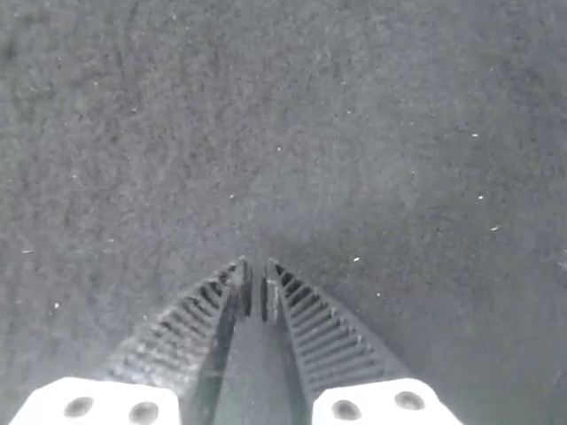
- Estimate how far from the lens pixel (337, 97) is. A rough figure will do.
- 0.15 meters.
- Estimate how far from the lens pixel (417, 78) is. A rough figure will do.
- 0.16 meters.
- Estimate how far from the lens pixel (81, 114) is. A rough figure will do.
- 0.15 meters.
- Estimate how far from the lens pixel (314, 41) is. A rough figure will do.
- 0.15 meters.
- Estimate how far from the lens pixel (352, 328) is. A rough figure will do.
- 0.10 meters.
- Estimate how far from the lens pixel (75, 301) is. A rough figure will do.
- 0.15 meters.
